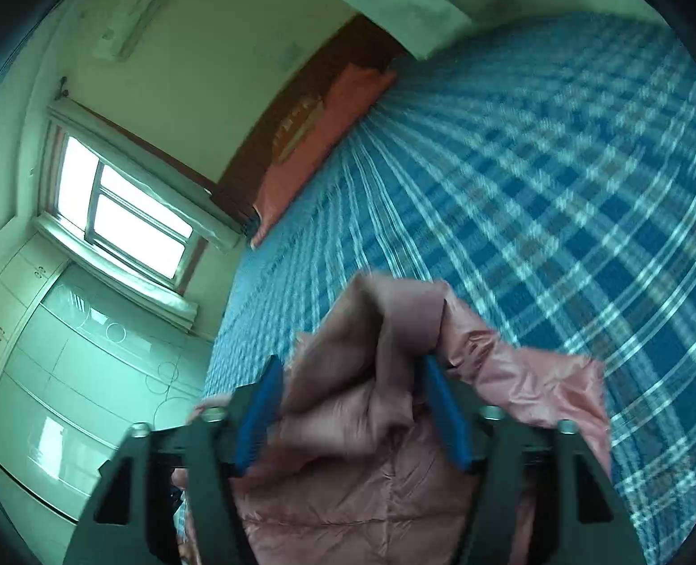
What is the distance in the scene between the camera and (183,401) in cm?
178.6

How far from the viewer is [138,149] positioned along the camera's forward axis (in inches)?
46.77

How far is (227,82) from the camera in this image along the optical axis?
109.2cm

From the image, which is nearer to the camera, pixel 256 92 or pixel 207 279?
pixel 256 92

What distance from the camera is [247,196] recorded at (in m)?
1.463

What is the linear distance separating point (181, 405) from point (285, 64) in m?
2.437

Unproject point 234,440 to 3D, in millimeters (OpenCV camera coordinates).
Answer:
(-33, 45, 65)

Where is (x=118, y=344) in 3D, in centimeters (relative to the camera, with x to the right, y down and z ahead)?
(-191.9, 49.5, 164.7)

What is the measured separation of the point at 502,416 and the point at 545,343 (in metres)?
0.096

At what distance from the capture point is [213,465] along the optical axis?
5.2 cm

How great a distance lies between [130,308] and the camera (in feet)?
6.261

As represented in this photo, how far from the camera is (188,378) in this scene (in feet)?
6.381

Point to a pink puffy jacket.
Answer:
(359,494)

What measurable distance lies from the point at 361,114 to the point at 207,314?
2.003 metres

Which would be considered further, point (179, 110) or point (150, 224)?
point (150, 224)

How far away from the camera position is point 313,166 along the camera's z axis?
0.959m

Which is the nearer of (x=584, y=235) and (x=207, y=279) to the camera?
(x=584, y=235)

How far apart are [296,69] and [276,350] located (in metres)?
1.364
